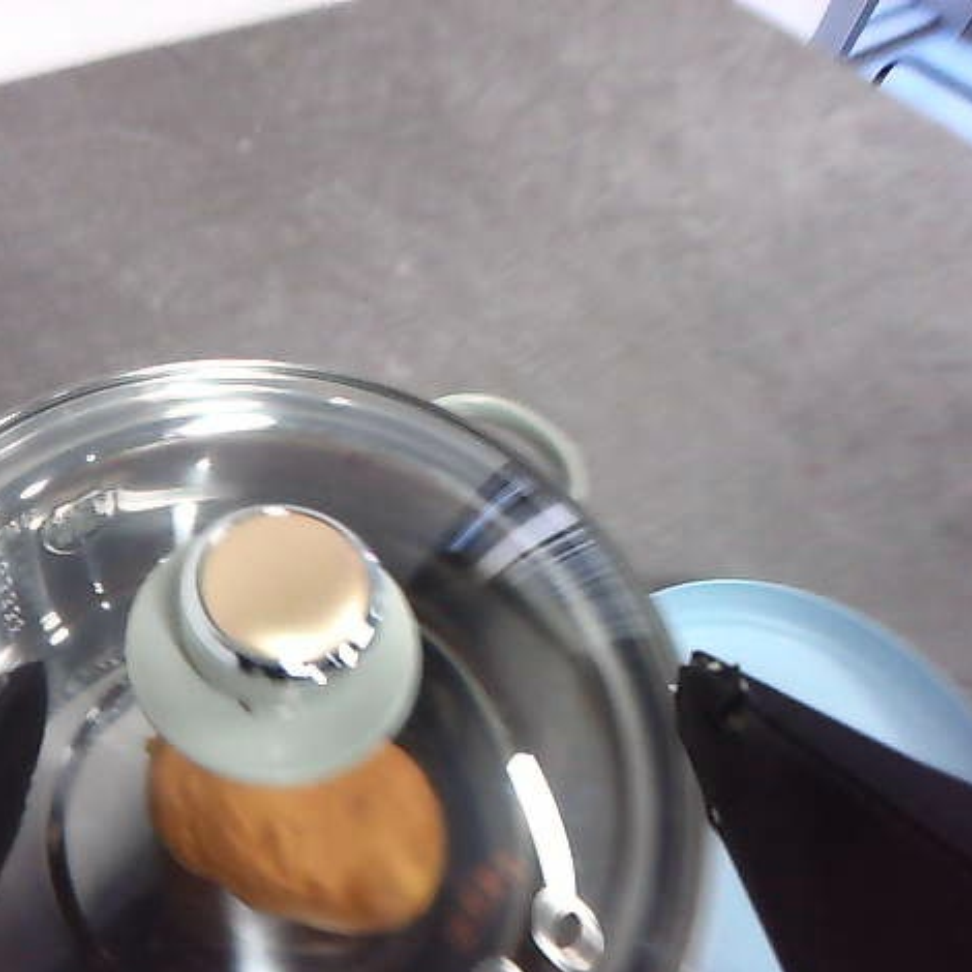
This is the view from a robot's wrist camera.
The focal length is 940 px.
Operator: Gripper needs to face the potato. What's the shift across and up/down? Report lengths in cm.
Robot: Left: 1.9 cm / down: 11.1 cm.
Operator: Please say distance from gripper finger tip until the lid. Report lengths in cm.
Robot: 18.7 cm.
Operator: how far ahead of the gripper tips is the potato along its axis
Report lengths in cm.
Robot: 10.0 cm.
